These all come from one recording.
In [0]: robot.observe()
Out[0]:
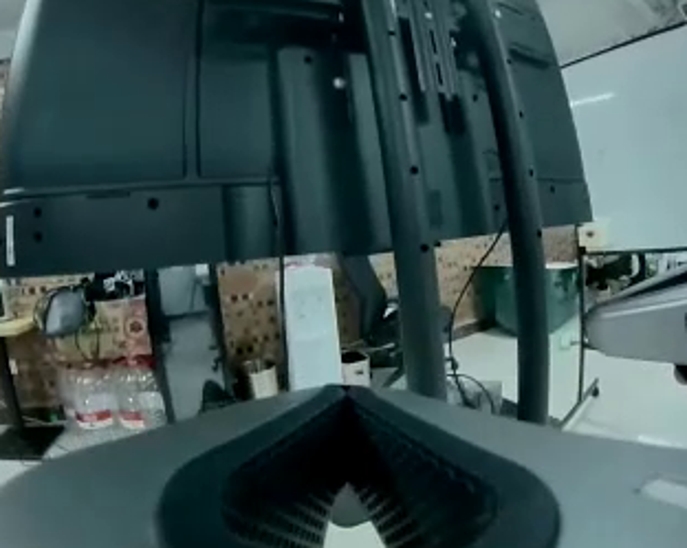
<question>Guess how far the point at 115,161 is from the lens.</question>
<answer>The distance between the lens and the point at 115,161 is 35 centimeters.</answer>
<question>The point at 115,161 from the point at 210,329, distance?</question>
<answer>In the real scene, the point at 115,161 and the point at 210,329 are separated by 156 centimeters, point to point.</answer>
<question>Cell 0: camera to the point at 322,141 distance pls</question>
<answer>In camera coordinates, the point at 322,141 has a depth of 42 centimeters.</answer>
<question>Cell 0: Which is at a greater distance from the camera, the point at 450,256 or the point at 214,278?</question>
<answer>Of the point at 450,256 and the point at 214,278, the camera is farther from the point at 450,256.</answer>
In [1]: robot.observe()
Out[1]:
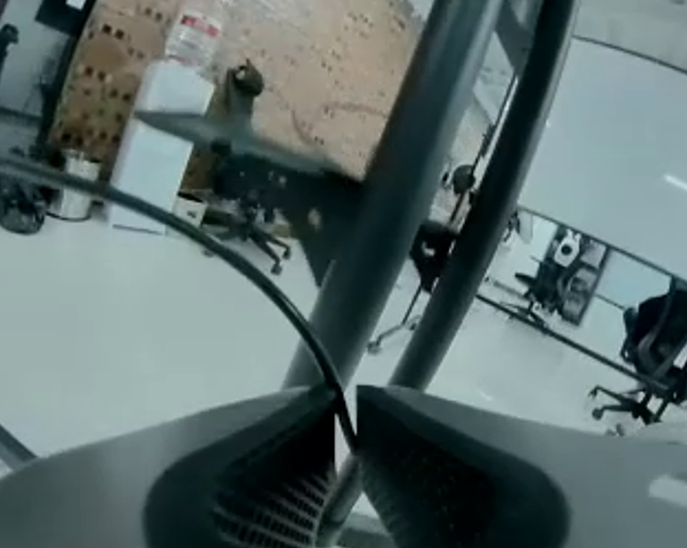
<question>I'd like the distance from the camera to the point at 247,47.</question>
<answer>The point at 247,47 has a depth from the camera of 174 centimeters.</answer>
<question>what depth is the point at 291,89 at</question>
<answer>Along the camera's viewing axis, the point at 291,89 is 210 centimeters out.</answer>
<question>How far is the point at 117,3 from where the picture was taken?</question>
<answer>Along the camera's viewing axis, the point at 117,3 is 114 centimeters out.</answer>
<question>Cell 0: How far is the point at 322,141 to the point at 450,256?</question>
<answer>Straight-line distance, the point at 322,141 to the point at 450,256: 260 centimeters.</answer>
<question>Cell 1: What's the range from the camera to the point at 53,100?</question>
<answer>From where the picture was taken, the point at 53,100 is about 100 centimeters away.</answer>
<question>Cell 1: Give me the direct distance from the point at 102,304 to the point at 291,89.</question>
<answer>A string stretched from the point at 102,304 to the point at 291,89 would measure 188 centimeters.</answer>
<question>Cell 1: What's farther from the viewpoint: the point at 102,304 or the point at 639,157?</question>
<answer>When the point at 102,304 and the point at 639,157 are compared by camera distance, the farther is the point at 639,157.</answer>
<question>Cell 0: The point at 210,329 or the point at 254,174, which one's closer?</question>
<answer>Of the point at 254,174 and the point at 210,329, the shallower in depth is the point at 254,174.</answer>
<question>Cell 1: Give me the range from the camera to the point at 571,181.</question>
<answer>The point at 571,181 sits 122 centimeters from the camera.</answer>
